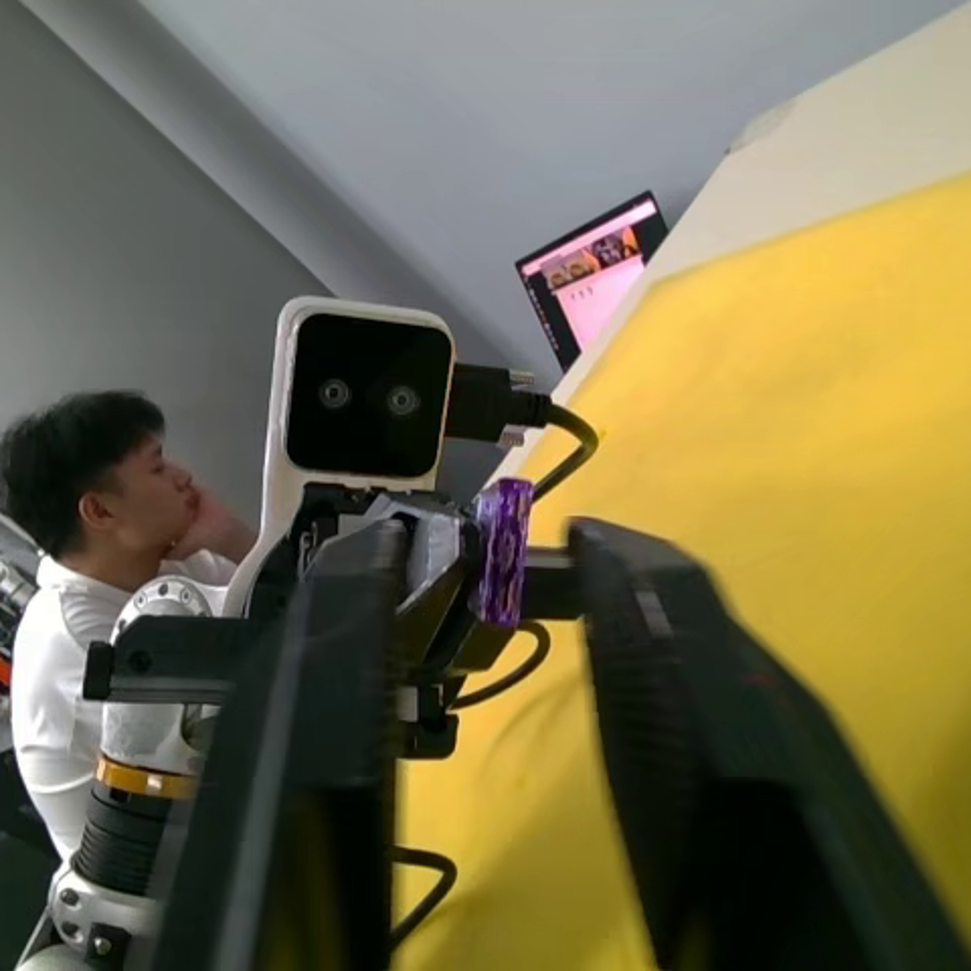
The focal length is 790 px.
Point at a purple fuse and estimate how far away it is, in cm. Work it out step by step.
Pixel: (502, 510)
Edge pixels: (491, 621), (505, 478)
Size in the image = sqrt((505 - 491)**2 + (621 - 478)**2) = 144 px
Real size ~ 1.9 cm
Distance = focal length * real size / size in the image = 790 * 1.9 / 144 = 10.4 cm
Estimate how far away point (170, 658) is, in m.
0.166
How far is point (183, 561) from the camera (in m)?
1.001
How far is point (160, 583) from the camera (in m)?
0.284
